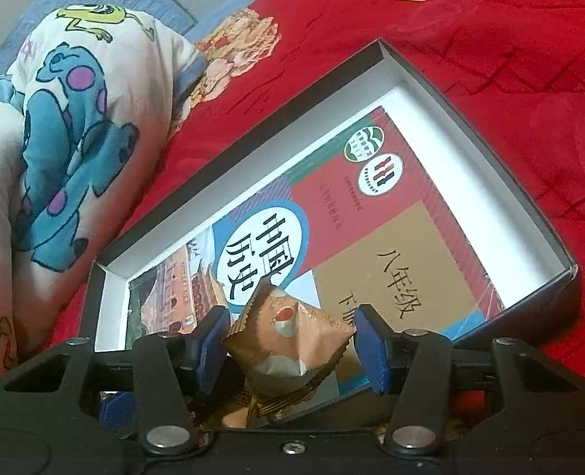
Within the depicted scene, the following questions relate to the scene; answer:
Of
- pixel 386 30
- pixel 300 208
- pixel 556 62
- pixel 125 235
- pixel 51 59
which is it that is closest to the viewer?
pixel 556 62

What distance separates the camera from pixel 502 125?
0.678 feet

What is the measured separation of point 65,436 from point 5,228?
448 millimetres

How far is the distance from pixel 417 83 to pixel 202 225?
0.200 meters

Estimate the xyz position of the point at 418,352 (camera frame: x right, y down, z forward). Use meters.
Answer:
(0.027, 0.025, 0.087)

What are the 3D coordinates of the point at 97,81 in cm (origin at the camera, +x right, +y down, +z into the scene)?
(-22.4, -17.5, 41.7)

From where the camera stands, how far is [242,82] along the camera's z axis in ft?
1.531

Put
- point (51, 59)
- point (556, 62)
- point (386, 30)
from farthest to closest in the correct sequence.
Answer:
point (51, 59)
point (386, 30)
point (556, 62)

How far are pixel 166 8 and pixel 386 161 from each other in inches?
40.96

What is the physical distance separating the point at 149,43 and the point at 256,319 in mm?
506

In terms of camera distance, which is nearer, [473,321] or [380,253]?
[473,321]

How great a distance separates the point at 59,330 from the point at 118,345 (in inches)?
6.14

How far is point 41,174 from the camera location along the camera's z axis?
41.8cm

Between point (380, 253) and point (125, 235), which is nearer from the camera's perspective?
point (380, 253)

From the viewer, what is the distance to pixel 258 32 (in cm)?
55.2

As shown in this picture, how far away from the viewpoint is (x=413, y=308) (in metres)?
0.184

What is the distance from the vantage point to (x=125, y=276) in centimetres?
37.6

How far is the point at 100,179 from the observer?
43.2cm

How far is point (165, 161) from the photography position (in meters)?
0.495

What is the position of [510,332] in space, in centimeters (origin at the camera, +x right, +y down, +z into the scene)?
(7.5, 3.4, 12.8)

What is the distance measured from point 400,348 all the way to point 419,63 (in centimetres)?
25.3

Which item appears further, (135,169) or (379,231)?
(135,169)

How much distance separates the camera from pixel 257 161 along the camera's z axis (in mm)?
314
